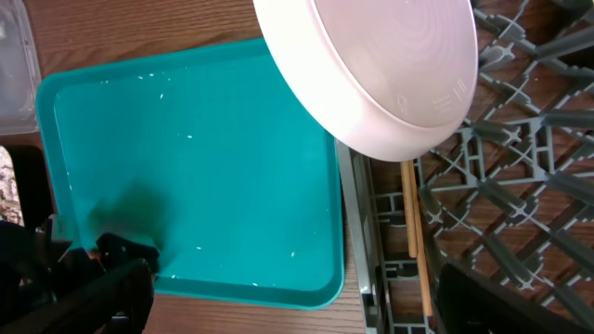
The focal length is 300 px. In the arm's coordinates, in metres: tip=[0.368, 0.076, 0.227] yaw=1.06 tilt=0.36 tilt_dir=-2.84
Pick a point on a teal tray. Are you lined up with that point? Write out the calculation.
Teal tray: pixel (190, 152)
Spot straight below the gripper: (342, 181)
Offset right in the picture ≈ -0.197 m
Offset up in the picture ≈ -0.002 m
Picture right, in the arm's axes = (cos(yaw), sin(yaw)) = (cos(1.06), sin(1.06)) = (0.489, 0.872)
Picture up, in the arm's axes = (-sin(yaw), cos(yaw)) = (-0.872, 0.489)
Move = offset right × picture right + offset up × picture up = -0.197 × (0.489, 0.872) + (-0.002) × (-0.872, 0.489) = (-0.095, -0.173) m
Target = tip + move = (0.368, 0.076) + (-0.095, -0.173) = (0.273, -0.097) m
Length of the move = √((-0.095)² + (-0.173)²) = 0.197 m
Lined up (within 0.02 m)? 0.197 ≥ 0.02, so no
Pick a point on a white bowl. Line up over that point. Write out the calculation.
White bowl: pixel (376, 57)
Spot straight below the gripper: (342, 181)
Offset right in the picture ≈ 0.020 m
Offset up in the picture ≈ 0.078 m
Picture right, in the arm's axes = (cos(yaw), sin(yaw)) = (cos(1.06), sin(1.06)) = (0.489, 0.872)
Picture up, in the arm's axes = (-sin(yaw), cos(yaw)) = (-0.872, 0.489)
Move = offset right × picture right + offset up × picture up = 0.020 × (0.489, 0.872) + 0.078 × (-0.872, 0.489) = (-0.058, 0.056) m
Target = tip + move = (0.368, 0.076) + (-0.058, 0.056) = (0.310, 0.132) m
Length of the move = √((-0.058)² + 0.056²) = 0.081 m
Lined up before the move (within 0.02 m)? 0.081 ≥ 0.02, so no
